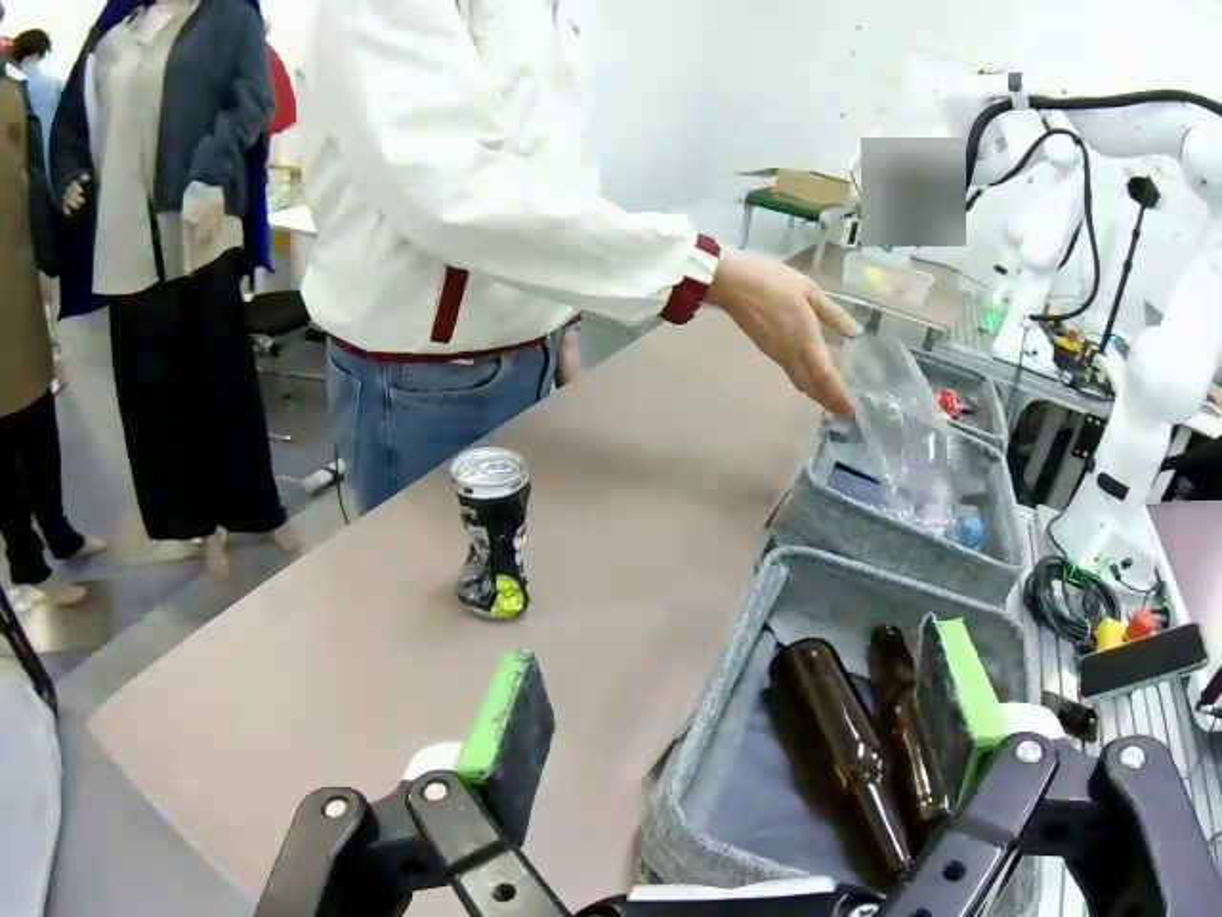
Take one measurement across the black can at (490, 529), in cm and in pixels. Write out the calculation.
True size ≈ 13.2 cm
Edges: (490, 447), (490, 616)
Size in the image = 616 - 447 = 169 px
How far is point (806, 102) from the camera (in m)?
3.18
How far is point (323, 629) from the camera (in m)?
0.50
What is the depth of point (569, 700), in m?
0.48
